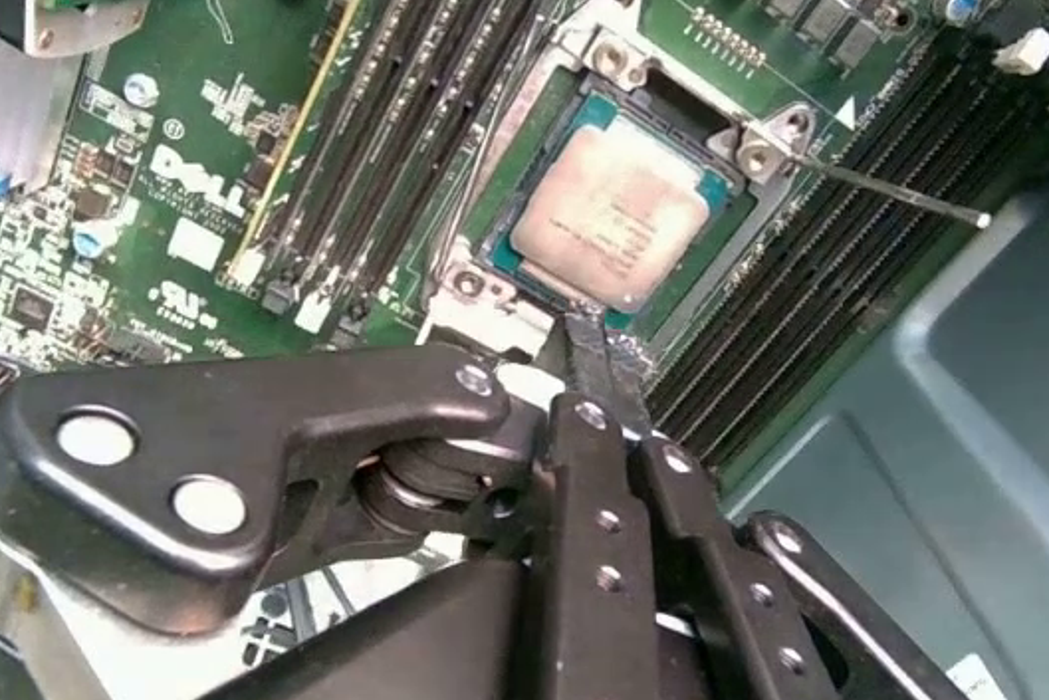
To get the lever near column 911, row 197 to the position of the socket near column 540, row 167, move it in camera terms 2.9 in to the left, 0.8 in up and 1.9 in forward.
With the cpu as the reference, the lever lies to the right in the picture.
